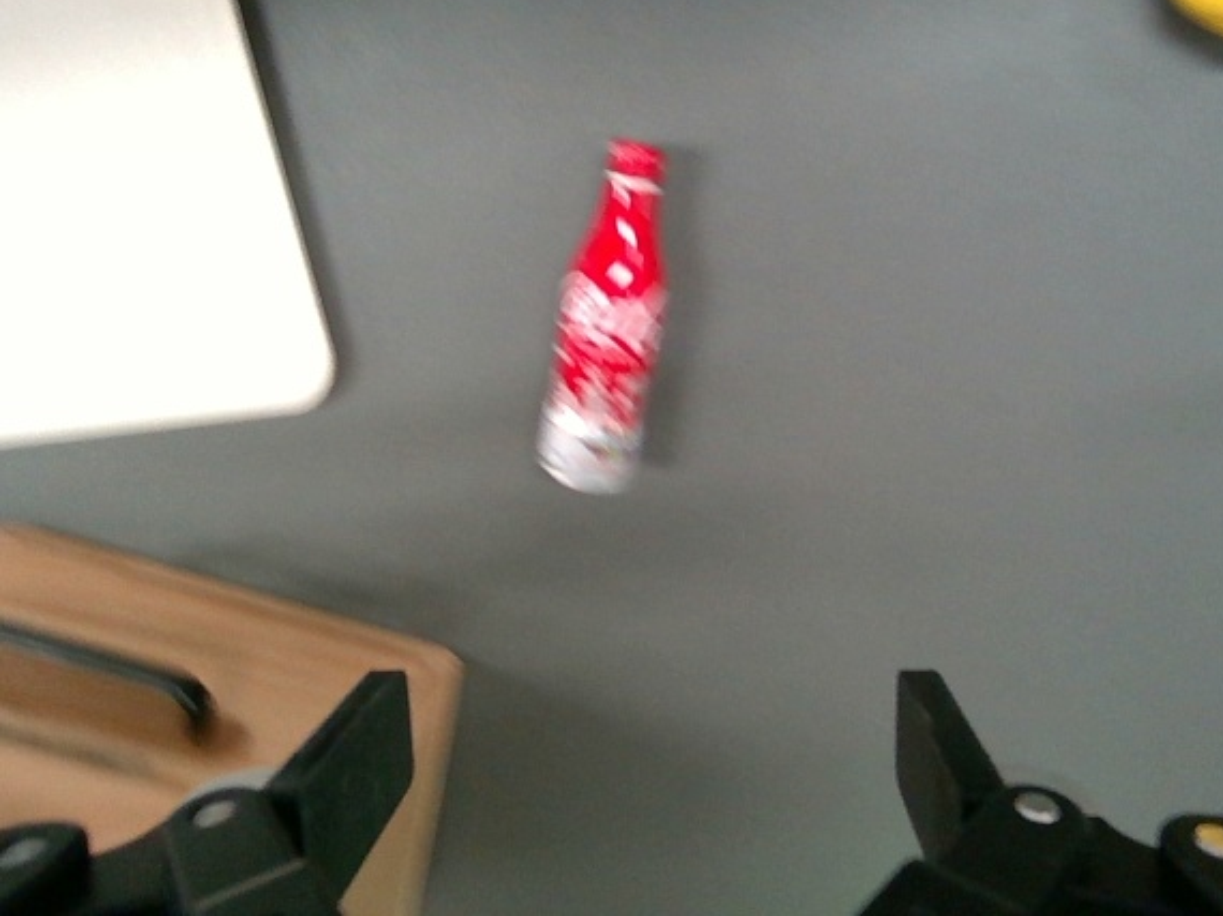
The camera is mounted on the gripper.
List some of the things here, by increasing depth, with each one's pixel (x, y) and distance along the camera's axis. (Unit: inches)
1. wooden box: [110, 758], 16.4 in
2. red bottle: [614, 290], 16.7 in

